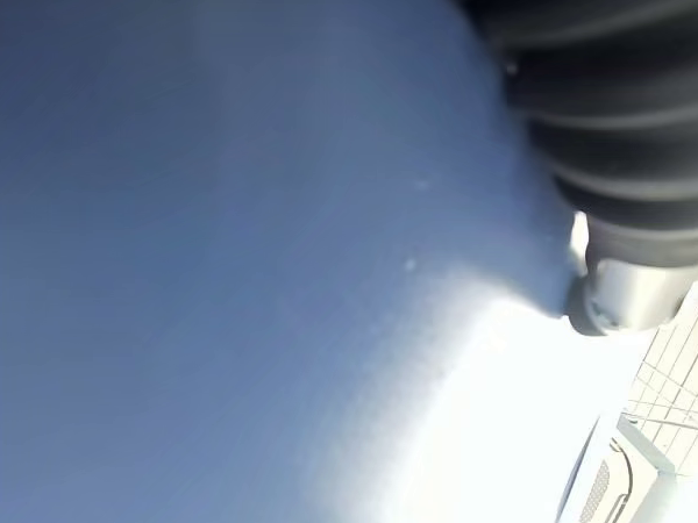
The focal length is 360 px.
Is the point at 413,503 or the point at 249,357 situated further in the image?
the point at 413,503

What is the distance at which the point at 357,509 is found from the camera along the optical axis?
0.394 feet

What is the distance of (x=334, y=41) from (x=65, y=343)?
0.225 feet

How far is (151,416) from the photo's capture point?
71 mm

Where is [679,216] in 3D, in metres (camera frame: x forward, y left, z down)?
(0.068, -0.064, -0.009)

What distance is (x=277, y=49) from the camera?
0.06m

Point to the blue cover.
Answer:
(220, 272)

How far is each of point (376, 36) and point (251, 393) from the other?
7.4 centimetres

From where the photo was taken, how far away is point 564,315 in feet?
0.37

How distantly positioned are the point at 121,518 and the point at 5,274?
50 mm

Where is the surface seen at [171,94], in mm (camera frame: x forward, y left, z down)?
(60, 28, -26)

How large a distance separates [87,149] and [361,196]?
1.79 inches

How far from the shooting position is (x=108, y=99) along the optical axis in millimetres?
58

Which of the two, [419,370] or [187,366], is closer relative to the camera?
[187,366]

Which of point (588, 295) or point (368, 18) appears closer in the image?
point (368, 18)

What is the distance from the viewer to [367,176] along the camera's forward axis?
0.244 feet

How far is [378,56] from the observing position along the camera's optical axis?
6.8 centimetres

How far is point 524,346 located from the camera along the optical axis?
0.11m
